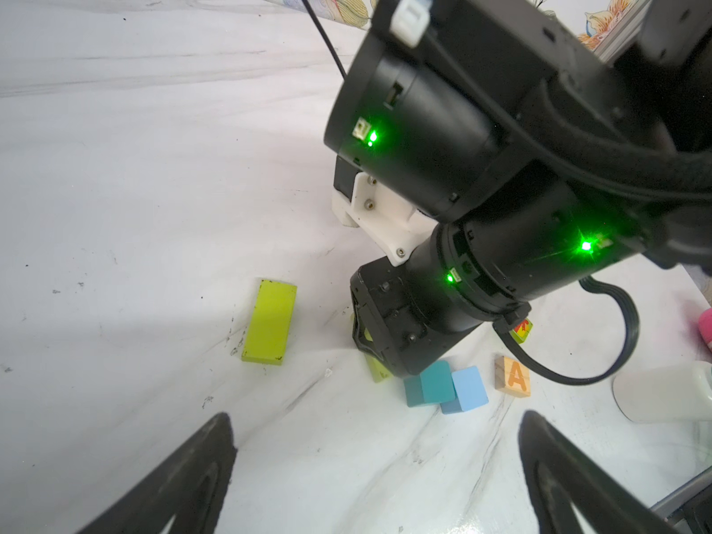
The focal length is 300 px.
- depth reading for the point at (x=350, y=384): 10.0 inches
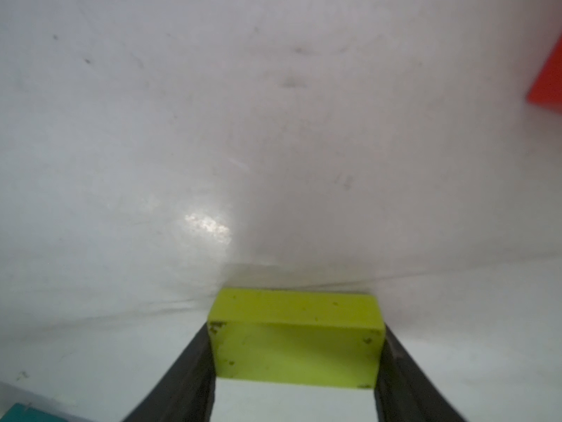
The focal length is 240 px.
- depth reading for the point at (x=76, y=249): 3.7 inches
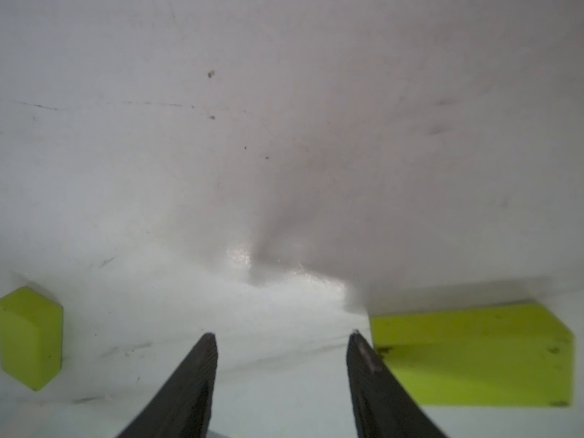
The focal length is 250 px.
- depth reading for the point at (x=138, y=202): 4.2 inches
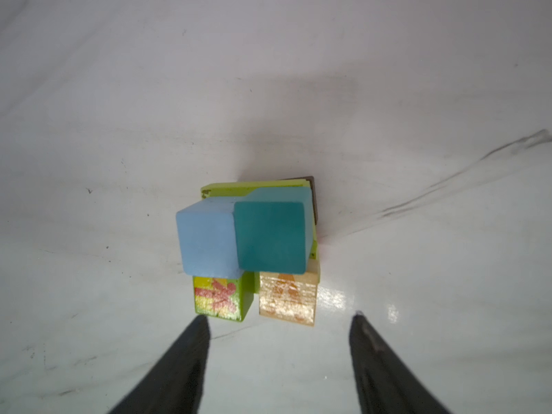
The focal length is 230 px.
- depth reading for the point at (x=40, y=33): 7.3 inches
